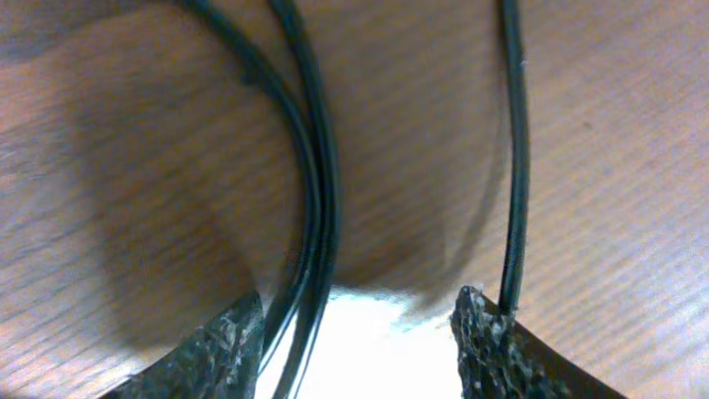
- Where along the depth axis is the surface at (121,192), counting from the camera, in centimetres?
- 8.4 centimetres.
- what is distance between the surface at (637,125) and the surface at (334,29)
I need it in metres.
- 0.100 metres.
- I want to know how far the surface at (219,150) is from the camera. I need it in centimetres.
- 8.7 centimetres.
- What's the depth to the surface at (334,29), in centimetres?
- 8.7 centimetres.
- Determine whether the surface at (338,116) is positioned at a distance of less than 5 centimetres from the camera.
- No.
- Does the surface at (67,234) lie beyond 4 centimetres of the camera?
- Yes.
